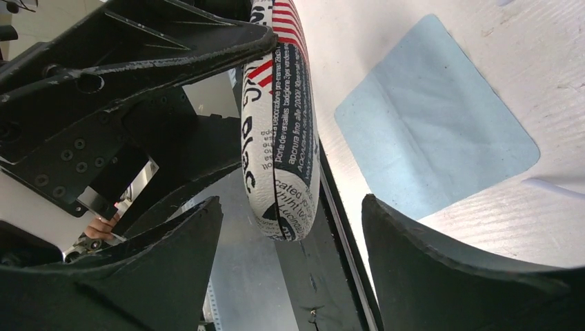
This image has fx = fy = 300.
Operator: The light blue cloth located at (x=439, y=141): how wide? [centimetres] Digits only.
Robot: 12.9
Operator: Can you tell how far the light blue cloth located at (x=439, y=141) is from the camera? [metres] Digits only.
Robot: 0.233
